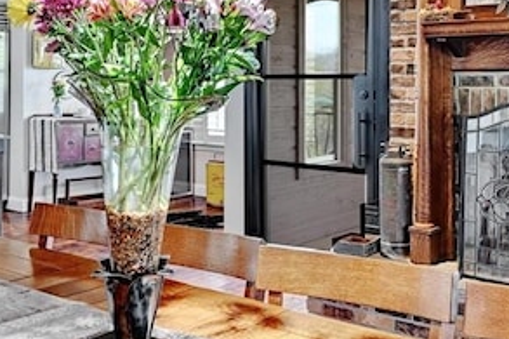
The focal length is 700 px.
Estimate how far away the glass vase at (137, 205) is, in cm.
117.0
